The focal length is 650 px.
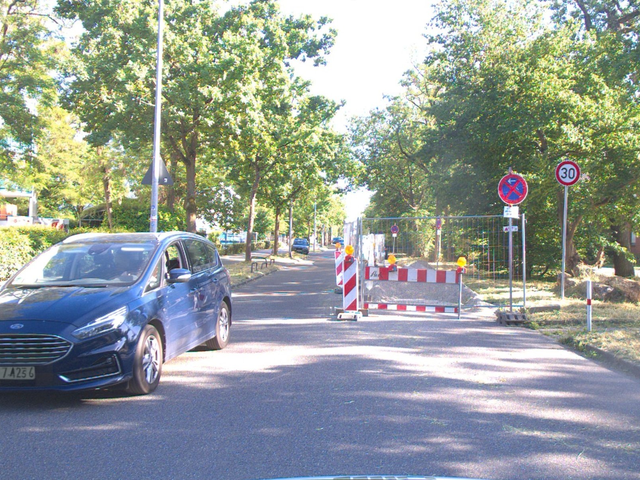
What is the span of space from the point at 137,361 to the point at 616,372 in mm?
5673

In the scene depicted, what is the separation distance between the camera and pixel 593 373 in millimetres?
7750

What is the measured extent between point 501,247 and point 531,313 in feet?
48.0

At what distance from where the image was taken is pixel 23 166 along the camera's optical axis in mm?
28454

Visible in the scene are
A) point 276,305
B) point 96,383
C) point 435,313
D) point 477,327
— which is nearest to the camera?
point 96,383

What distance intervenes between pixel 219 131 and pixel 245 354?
14.0 meters

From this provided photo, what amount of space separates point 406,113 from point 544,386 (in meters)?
43.1

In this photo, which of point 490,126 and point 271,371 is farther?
point 490,126

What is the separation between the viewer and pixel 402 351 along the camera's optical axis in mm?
9051

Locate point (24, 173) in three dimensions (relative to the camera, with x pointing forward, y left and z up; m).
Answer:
(28.46, 12.71, 2.72)

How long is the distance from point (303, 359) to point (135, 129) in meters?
15.8

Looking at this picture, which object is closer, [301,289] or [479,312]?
[479,312]

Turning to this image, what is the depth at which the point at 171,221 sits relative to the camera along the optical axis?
38.4 meters

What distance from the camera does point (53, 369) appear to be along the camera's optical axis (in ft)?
21.0

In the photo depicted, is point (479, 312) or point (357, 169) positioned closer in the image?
point (479, 312)

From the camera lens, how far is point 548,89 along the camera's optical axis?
19.8m

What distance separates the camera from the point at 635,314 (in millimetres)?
12616

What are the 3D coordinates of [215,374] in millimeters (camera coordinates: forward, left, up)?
(7746, 1246, -1517)

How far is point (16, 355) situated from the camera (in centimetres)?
643

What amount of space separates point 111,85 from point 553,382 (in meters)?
17.7

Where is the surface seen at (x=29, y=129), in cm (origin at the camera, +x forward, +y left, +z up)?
(2910, 1279, 466)

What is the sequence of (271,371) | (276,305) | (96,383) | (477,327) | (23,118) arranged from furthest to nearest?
(23,118), (276,305), (477,327), (271,371), (96,383)

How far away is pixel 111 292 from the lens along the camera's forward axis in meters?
6.98
